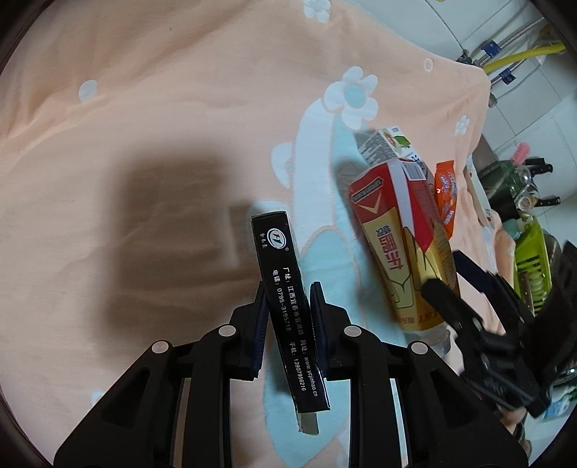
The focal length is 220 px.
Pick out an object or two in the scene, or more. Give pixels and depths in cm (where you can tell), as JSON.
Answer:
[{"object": "green rack", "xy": [530, 259]}, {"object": "bottle", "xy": [400, 252], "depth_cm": 15.1}, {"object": "peach towel", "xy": [162, 107], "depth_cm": 14.5}, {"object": "thin black box", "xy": [286, 302], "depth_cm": 10.6}]

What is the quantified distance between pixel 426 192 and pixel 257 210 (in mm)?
137

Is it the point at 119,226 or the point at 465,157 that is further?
the point at 465,157

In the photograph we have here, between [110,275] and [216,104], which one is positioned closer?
[110,275]

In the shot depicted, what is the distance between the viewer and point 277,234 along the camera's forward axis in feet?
0.369

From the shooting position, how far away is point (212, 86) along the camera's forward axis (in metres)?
0.160

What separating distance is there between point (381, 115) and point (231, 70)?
0.231 m

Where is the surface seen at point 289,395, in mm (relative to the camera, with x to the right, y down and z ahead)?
(-1, 110, 121)

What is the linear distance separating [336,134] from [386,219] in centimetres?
13.1

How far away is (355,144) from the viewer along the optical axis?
0.806 ft

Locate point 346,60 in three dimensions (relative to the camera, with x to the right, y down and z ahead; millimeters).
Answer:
(65, -200, 194)

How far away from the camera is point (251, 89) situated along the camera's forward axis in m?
0.179

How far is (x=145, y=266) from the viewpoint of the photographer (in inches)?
4.43

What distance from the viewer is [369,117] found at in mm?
277

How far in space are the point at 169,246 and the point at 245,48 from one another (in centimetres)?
17.5

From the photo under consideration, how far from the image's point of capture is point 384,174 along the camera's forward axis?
0.152m

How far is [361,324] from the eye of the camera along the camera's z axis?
0.165 meters
